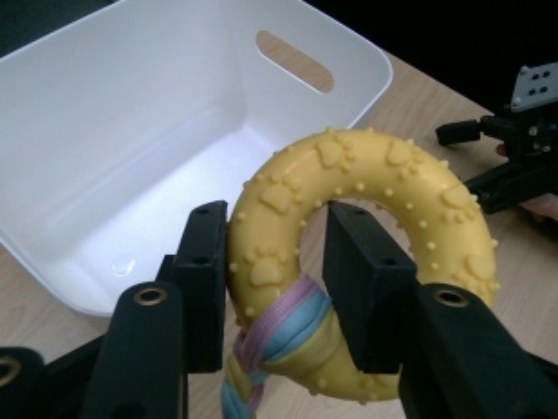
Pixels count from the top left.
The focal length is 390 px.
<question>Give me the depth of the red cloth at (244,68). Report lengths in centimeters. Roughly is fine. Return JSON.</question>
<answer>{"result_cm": null}</answer>
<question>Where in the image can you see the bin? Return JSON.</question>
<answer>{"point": [37, 111]}</answer>
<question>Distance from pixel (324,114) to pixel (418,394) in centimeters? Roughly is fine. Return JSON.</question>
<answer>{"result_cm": 30}</answer>
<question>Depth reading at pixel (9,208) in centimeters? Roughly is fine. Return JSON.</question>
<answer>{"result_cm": 27}</answer>
